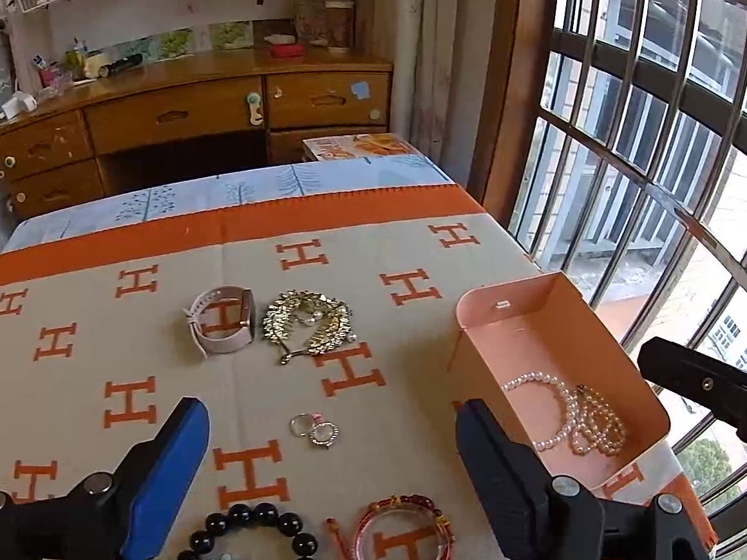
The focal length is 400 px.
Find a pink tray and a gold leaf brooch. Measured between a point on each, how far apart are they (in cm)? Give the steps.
Pink tray: pixel (485, 317), depth ≈ 32.0 cm
Gold leaf brooch: pixel (308, 320), depth ≈ 33.3 cm
Difference in the image plane ≈ 15.1 cm
Depth difference = 33.3 - 32.0 = 1.3 cm
Distance = sqrt(difference in the image plane^2 + depth difference^2) = sqrt(15.1^2 + 1.3^2) = 15.2 cm
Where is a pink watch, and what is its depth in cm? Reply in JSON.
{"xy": [224, 320], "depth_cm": 33.8}
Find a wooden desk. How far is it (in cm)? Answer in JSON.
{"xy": [201, 111], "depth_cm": 91.3}
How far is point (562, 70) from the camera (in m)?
0.656
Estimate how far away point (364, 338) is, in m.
0.324
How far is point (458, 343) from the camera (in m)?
0.274
